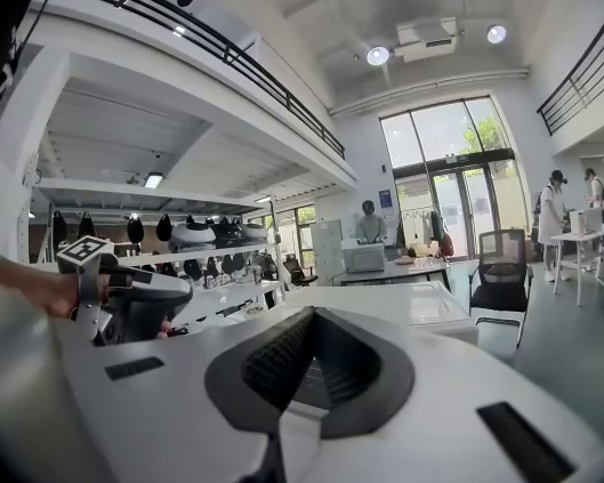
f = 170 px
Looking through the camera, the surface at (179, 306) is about 0.21 m away.
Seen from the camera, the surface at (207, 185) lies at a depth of 3.54 m.
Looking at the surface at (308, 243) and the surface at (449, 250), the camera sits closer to the surface at (449, 250).
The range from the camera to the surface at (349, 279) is 1.71 m.
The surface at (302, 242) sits 6.22 m from the camera.
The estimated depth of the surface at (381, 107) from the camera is 3.98 m.
